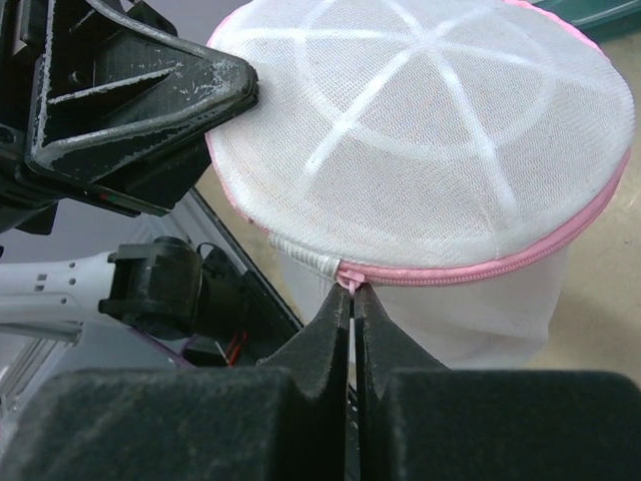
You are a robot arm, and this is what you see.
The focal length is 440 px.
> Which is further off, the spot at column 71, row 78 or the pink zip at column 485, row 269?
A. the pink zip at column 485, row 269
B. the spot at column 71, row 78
B.
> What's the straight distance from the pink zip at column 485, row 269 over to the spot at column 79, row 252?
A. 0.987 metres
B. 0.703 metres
B.
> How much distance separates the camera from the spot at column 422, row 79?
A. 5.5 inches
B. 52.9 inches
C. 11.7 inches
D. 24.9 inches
A.
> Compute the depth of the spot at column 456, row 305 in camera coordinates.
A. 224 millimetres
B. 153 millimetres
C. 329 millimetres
B.
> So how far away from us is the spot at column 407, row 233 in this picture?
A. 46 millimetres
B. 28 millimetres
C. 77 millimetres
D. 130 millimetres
D.
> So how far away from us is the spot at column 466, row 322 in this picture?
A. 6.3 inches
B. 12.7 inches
A.
